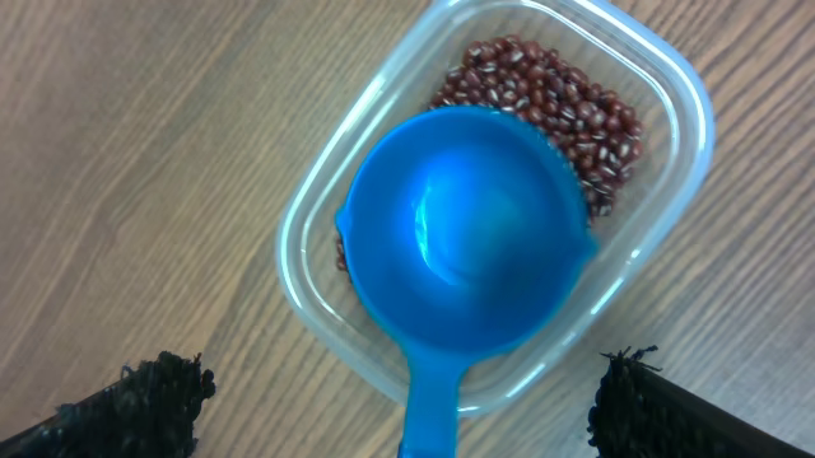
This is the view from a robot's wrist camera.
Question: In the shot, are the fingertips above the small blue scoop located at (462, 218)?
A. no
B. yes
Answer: A.

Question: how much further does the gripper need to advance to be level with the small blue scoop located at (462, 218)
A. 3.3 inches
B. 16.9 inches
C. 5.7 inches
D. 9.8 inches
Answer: A.

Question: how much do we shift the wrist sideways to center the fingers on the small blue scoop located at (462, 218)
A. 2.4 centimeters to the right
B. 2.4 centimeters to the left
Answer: A.

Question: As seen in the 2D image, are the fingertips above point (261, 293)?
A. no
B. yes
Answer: A.

